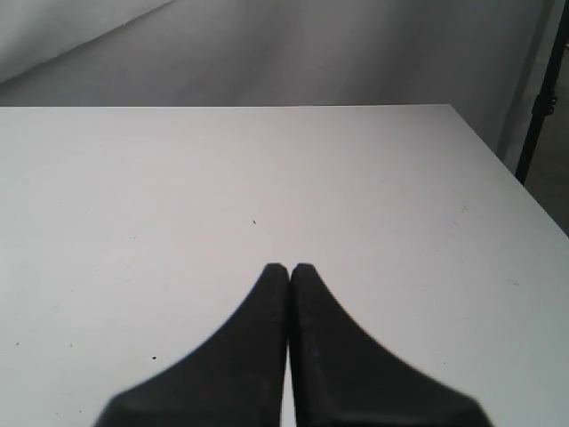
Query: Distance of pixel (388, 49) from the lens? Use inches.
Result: Around 28.9 in.
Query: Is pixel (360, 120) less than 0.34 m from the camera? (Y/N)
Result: N.
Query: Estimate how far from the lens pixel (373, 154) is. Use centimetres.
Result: 55.4 cm or so.
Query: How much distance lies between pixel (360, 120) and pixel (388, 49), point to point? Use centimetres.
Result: About 17.9 cm.
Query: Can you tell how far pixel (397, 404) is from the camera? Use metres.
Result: Roughly 0.054 m from the viewpoint.
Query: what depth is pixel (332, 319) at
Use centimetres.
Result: Approximately 8.5 cm.
